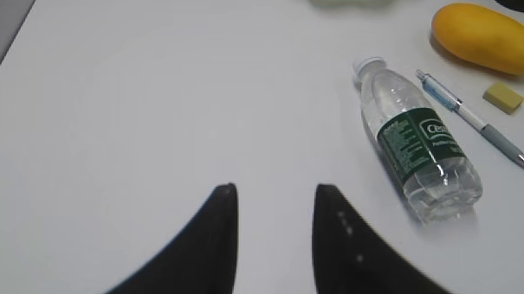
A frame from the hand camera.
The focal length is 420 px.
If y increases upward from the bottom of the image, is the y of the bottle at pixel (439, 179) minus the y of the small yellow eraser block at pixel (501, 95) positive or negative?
negative

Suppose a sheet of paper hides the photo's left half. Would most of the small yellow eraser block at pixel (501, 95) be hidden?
no

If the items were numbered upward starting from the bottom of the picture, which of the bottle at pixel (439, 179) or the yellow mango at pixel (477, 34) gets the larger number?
the yellow mango

